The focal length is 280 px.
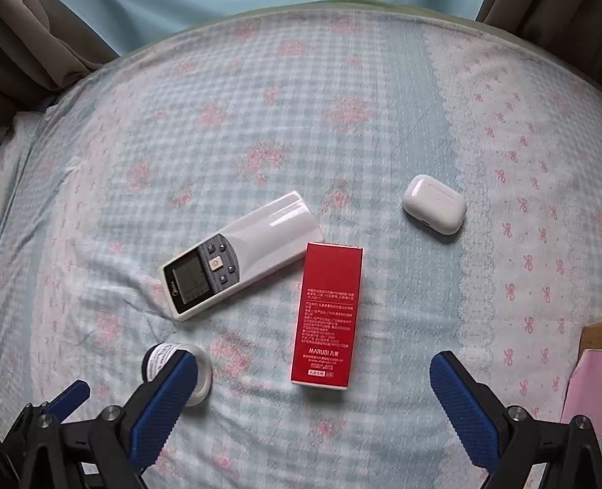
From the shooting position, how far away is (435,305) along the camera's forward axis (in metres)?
0.207

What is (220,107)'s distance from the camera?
30.4 centimetres

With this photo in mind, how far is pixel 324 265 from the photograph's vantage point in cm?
19.2

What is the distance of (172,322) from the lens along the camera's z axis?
0.239 meters

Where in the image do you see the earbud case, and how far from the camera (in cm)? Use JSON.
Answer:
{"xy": [434, 204], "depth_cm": 21.5}

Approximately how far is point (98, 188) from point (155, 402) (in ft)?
1.181

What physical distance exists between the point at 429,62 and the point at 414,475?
46.3 cm

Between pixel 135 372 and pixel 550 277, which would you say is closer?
pixel 550 277

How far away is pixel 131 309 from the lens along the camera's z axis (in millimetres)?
249

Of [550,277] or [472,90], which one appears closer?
[550,277]

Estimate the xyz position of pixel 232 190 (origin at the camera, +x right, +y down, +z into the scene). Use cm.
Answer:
(-6.7, -5.3, 26.5)

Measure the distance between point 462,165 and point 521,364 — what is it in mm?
200

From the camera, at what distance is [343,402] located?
0.640 ft

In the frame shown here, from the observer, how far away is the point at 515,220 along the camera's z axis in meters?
0.213

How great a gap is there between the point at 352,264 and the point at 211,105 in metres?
0.270

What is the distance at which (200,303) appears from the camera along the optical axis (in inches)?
8.80

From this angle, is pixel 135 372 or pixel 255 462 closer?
pixel 255 462

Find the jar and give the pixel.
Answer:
[158,358]

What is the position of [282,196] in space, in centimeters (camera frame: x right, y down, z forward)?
(-1.7, -4.5, 25.4)

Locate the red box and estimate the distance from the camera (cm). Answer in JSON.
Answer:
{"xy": [328, 317], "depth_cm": 18.3}

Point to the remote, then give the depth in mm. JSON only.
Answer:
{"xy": [242, 253], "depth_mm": 228}
